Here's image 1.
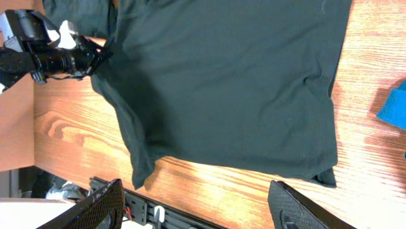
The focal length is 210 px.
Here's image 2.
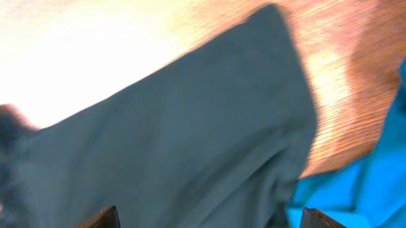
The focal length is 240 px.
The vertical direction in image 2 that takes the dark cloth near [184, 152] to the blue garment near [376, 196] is down.
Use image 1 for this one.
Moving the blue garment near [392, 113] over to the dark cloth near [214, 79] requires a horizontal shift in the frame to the left.
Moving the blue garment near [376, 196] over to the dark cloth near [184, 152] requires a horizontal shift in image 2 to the left.
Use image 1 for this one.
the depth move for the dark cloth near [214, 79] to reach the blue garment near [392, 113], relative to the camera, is closer
